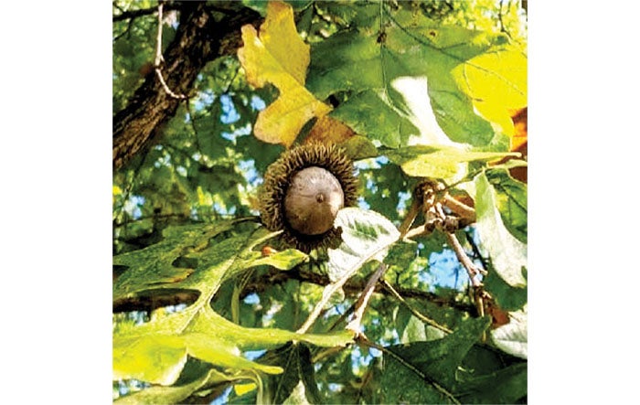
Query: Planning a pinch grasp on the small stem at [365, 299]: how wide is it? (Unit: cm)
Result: 0.3 cm
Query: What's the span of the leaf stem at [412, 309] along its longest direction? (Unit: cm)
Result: 3.1 cm
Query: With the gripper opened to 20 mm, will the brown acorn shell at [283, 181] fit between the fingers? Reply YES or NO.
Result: NO
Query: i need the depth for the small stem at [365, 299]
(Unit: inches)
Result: 22.5 in
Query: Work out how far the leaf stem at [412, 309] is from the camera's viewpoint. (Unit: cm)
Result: 57.2 cm
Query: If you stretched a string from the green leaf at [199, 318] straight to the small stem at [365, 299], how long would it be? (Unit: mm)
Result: 61 mm
